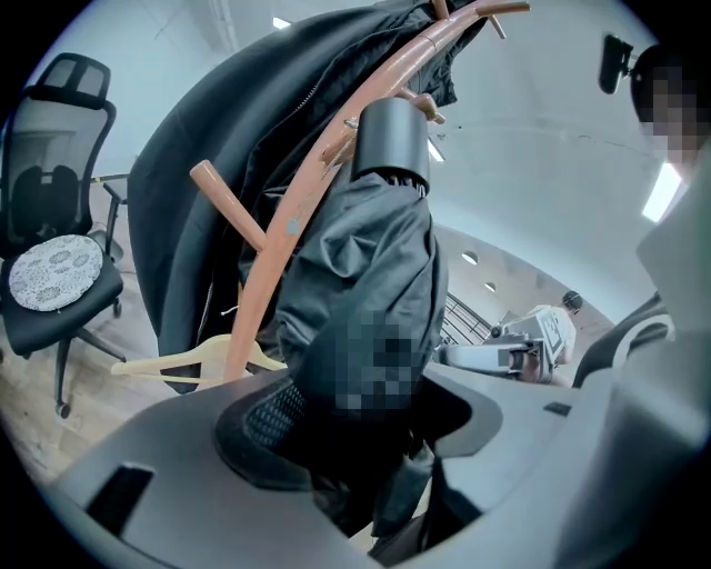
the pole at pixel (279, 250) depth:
157 mm
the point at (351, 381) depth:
68 mm
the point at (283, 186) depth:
166 mm
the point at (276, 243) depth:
151 mm
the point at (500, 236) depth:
2485 mm
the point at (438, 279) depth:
76 mm
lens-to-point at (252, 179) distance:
141 mm
